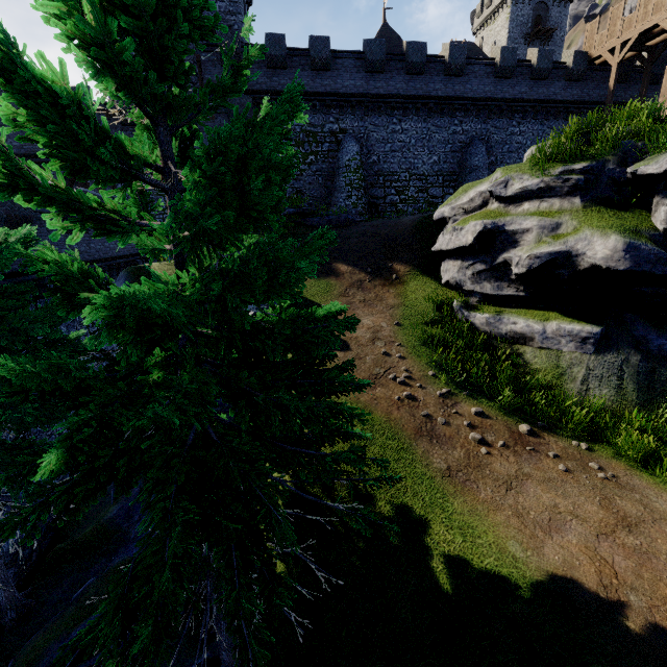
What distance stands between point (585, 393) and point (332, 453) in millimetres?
9017

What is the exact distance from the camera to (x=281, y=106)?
383 centimetres

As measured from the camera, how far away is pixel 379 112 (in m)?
25.0

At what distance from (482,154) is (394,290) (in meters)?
17.8

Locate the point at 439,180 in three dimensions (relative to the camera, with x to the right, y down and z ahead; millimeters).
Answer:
(8643, -12475, 27250)

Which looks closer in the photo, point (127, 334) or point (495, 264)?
point (127, 334)

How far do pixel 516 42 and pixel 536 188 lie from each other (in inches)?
2403

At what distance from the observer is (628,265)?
9.04 meters

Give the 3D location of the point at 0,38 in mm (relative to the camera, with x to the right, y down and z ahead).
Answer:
(-2539, -2253, 2543)

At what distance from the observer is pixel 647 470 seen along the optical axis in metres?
8.05

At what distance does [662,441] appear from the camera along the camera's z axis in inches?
349

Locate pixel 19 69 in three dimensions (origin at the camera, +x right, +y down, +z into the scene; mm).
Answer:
(-2602, -2188, 2762)

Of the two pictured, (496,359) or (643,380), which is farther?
(496,359)

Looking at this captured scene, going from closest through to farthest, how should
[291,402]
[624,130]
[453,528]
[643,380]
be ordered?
[291,402] → [453,528] → [643,380] → [624,130]

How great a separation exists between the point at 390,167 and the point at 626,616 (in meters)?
27.5

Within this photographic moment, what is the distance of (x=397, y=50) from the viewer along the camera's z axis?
121 ft

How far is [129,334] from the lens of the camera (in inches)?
118

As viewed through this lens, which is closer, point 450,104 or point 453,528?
point 453,528

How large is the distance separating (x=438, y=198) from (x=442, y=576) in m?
27.6

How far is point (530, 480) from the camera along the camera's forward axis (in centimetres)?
770

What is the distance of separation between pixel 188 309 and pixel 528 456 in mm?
8736

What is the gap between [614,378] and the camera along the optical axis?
388 inches

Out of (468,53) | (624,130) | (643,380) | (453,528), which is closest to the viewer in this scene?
(453,528)
